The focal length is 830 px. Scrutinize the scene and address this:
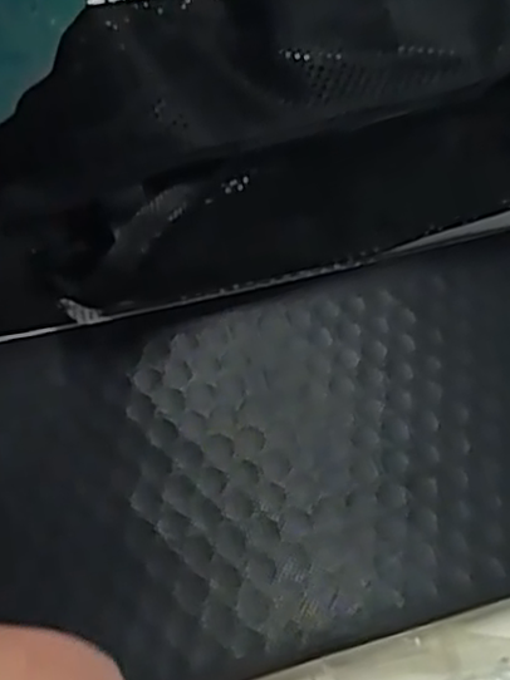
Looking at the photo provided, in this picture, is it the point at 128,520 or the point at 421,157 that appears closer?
the point at 128,520

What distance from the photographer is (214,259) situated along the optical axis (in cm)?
32.0

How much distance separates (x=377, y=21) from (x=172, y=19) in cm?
9.1

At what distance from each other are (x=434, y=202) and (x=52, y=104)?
165 mm

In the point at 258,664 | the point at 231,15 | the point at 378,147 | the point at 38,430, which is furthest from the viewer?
the point at 231,15

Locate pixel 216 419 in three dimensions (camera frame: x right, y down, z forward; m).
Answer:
(-0.015, 0.028, 0.305)

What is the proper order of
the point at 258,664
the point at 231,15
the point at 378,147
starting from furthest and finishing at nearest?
the point at 231,15 → the point at 378,147 → the point at 258,664

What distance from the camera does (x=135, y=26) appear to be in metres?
0.348

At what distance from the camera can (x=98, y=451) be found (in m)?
0.290

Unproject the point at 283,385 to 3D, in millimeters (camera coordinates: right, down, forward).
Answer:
(10, 16, 314)

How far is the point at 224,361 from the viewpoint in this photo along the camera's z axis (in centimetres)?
31.6

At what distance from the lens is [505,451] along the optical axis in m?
0.305

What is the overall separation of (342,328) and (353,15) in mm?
139

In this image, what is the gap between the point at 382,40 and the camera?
1.129 ft

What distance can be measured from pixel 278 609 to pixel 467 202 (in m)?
0.180

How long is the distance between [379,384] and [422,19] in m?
0.158

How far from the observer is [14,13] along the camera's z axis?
421mm

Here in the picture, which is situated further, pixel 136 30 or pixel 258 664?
pixel 136 30

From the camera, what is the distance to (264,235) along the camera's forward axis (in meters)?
0.323

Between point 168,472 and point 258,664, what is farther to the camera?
point 168,472

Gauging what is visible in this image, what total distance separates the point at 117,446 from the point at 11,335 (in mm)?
59

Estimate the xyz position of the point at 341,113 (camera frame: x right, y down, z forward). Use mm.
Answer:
(33, -88, 315)

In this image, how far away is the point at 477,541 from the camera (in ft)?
0.942
